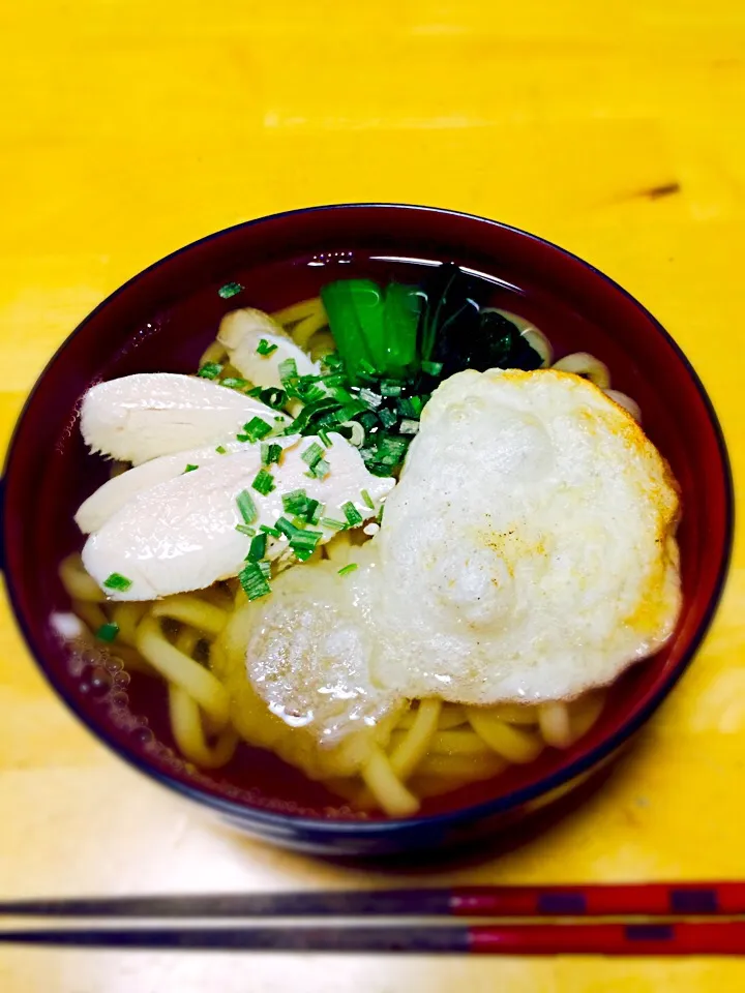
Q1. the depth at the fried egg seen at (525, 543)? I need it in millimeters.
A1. approx. 256 millimeters

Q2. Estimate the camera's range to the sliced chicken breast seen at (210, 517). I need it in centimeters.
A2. approx. 27.1 centimeters

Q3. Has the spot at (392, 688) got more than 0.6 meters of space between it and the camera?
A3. no

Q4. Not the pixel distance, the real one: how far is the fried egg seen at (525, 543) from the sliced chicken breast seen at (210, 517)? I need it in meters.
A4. approx. 0.070 meters

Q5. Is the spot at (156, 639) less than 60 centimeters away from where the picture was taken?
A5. yes

